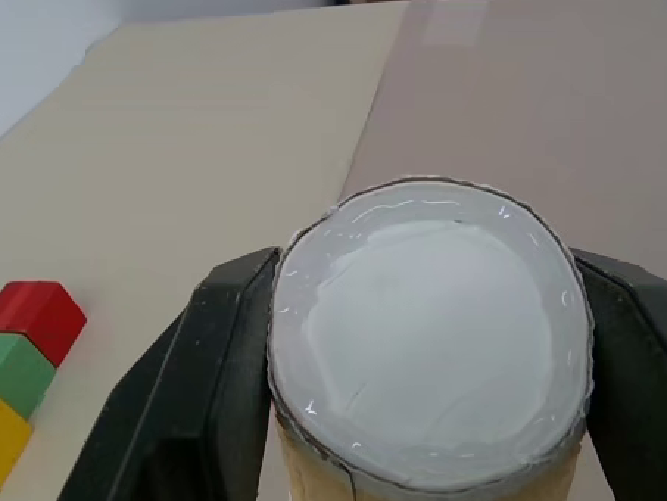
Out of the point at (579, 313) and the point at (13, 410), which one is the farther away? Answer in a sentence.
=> Of the point at (579, 313) and the point at (13, 410), the one with the larger depth is the point at (13, 410).
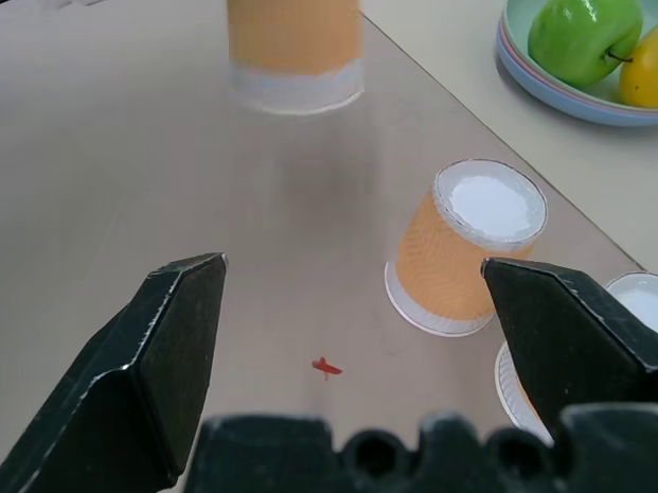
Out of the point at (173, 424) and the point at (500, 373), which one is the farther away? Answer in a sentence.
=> Of the point at (173, 424) and the point at (500, 373), the one with the larger depth is the point at (500, 373).
